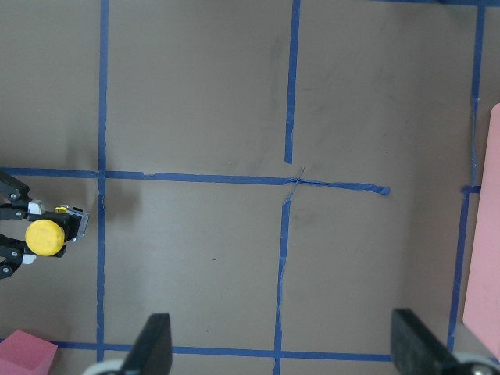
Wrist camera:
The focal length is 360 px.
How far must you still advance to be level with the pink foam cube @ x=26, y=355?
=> 275 millimeters
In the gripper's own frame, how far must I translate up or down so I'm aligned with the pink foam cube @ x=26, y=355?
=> 183 millimeters down
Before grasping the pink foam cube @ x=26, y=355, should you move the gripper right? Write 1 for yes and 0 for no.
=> 0
